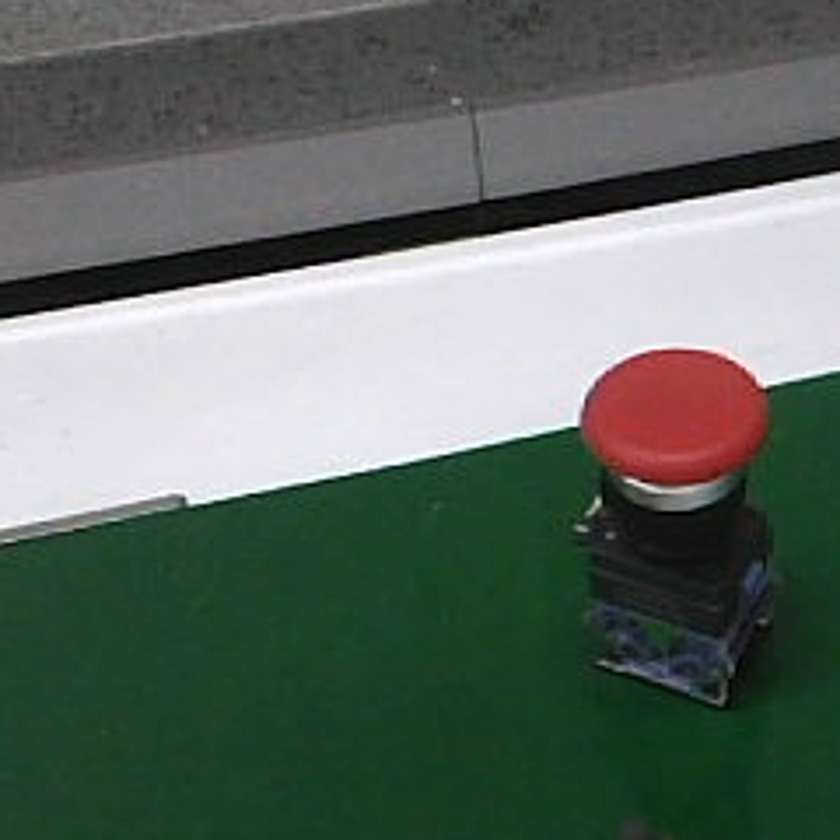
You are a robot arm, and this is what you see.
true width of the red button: 37 mm
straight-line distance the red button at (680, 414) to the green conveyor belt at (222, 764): 131 mm
